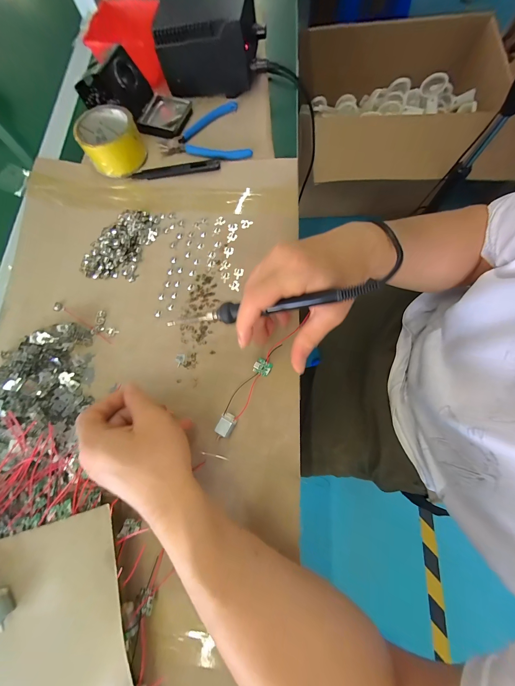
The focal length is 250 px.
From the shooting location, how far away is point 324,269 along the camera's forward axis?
210 mm

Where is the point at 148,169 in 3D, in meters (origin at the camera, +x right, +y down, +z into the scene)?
(-0.171, -0.270, 0.392)

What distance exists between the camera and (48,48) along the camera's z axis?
0.87 metres

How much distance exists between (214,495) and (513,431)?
0.962 ft

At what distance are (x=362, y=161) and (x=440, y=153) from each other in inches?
10.91

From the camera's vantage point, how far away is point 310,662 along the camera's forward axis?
173 millimetres

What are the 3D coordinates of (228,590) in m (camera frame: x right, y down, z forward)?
(-0.021, 0.180, 0.182)

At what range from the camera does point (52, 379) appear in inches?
11.94

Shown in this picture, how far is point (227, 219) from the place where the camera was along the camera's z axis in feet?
1.18

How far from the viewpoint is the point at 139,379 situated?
30.8cm

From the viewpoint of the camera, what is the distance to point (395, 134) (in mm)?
916

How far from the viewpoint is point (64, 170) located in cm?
39.8

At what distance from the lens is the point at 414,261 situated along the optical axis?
29.5 cm

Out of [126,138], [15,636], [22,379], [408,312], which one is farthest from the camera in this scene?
[408,312]

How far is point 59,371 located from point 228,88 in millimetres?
519

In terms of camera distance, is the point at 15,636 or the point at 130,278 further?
the point at 130,278

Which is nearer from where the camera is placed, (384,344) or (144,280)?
(144,280)

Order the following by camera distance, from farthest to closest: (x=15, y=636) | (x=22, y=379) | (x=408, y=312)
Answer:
(x=408, y=312)
(x=22, y=379)
(x=15, y=636)

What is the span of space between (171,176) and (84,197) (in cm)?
13.9

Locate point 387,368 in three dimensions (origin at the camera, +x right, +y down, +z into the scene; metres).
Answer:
(0.218, 0.042, 0.420)

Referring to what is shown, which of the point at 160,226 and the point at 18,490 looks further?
the point at 160,226

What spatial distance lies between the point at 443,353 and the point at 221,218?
351 millimetres

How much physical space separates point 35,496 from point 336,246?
39.4 centimetres
